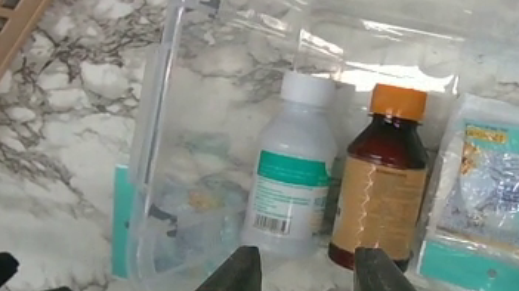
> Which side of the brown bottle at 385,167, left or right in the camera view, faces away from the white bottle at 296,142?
right
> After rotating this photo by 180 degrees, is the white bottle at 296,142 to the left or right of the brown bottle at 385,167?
right
